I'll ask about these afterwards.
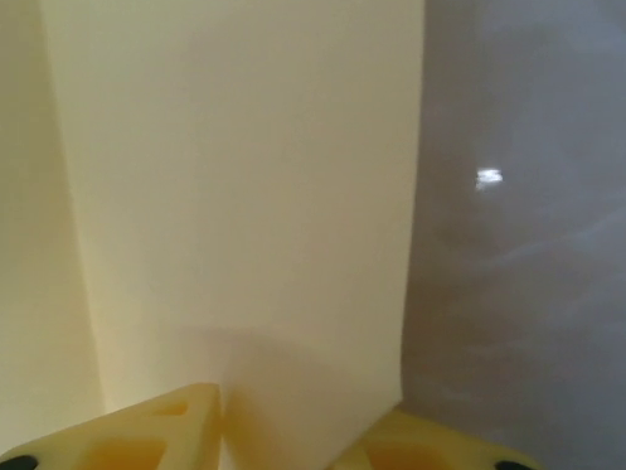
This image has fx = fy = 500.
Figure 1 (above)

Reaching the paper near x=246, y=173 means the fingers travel 0.4 centimeters to the left, 4.2 centimeters up and 1.4 centimeters forward.
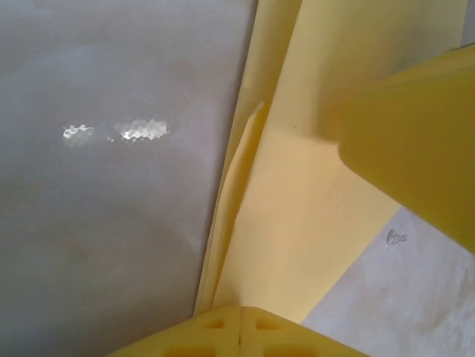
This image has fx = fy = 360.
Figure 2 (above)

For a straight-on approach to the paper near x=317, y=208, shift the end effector 2.2 centimeters to the right and 2.3 centimeters up.
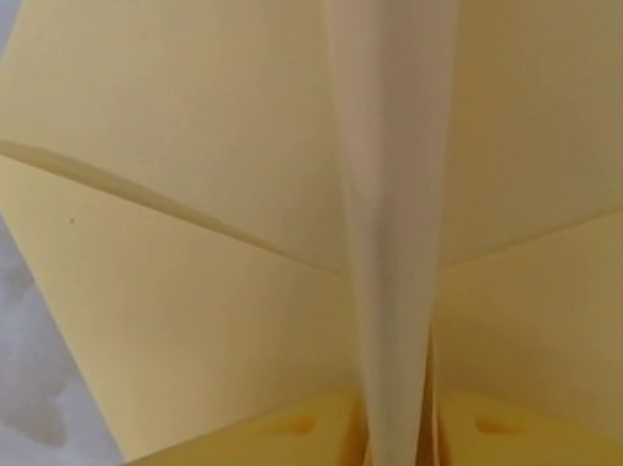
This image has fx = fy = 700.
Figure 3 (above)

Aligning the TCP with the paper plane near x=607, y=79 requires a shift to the right.
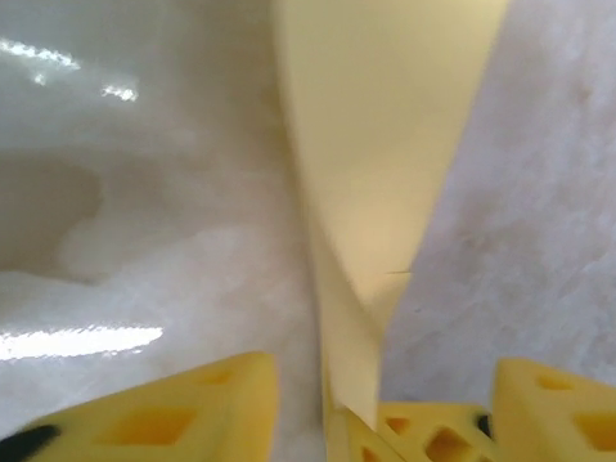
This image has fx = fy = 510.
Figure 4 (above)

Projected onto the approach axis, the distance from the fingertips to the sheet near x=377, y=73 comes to 7.3 centimeters.
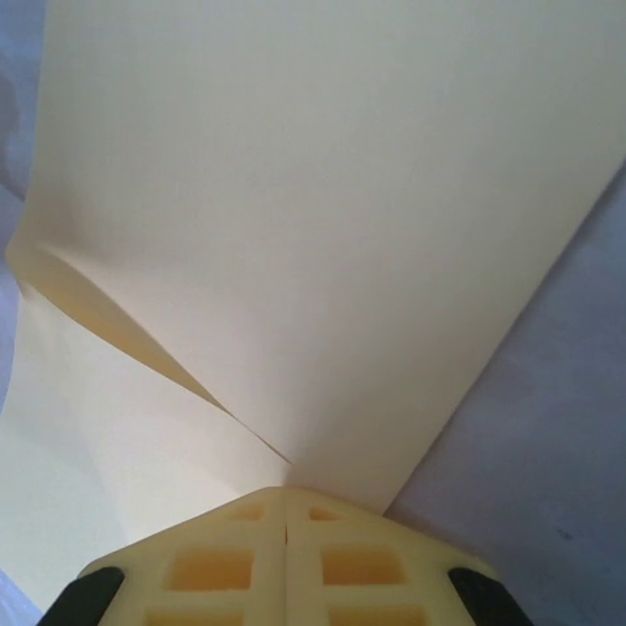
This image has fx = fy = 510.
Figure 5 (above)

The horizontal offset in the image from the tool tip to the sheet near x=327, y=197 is 0.5 centimeters to the right.
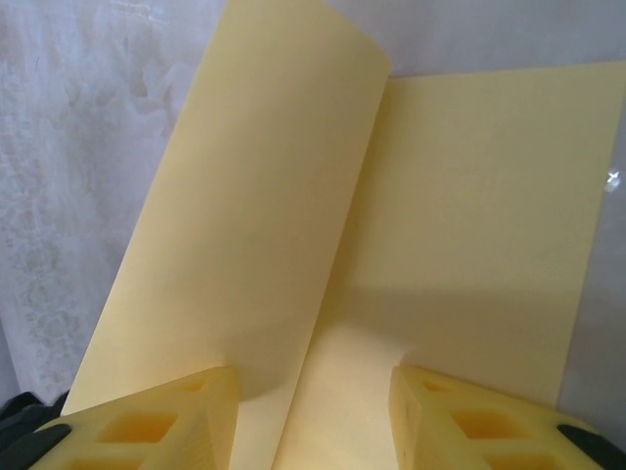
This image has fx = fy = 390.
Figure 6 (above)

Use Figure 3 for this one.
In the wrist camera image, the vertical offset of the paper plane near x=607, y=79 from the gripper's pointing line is 4.1 centimeters up.
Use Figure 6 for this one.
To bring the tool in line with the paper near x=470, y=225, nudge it right.
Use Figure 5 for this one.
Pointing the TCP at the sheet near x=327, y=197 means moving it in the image up.
